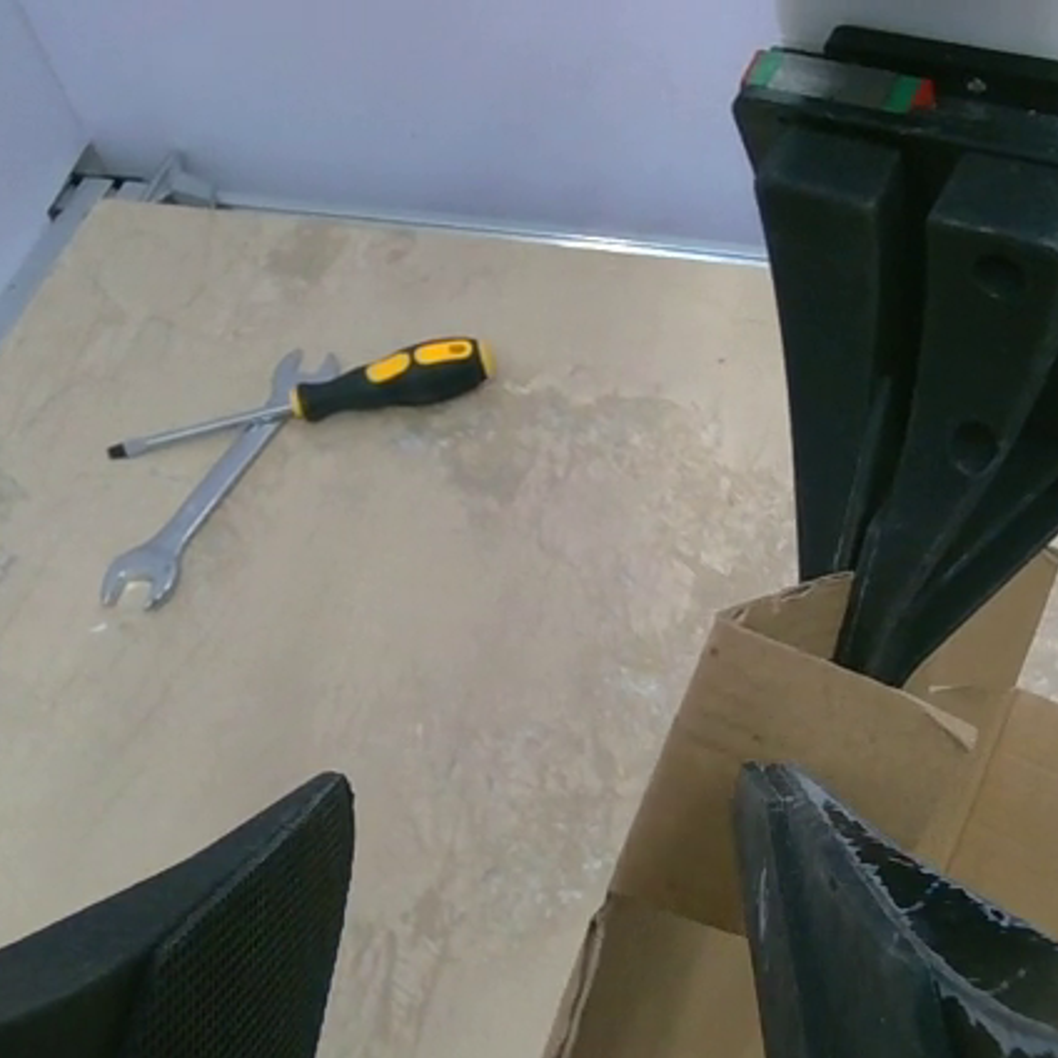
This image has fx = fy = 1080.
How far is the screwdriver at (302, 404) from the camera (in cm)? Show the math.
Physical size ≈ 20.5 cm
Edge pixels: (108, 453), (493, 357)
Size in the image = sqrt((493 - 108)^2 + (453 - 357)^2) = 397 px
Depth = focal length * physical size / size in the image = 1080 * 20.5 / 397 = 55.8 cm
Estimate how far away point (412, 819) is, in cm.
44.6
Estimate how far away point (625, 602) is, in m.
0.495
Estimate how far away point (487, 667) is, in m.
0.480
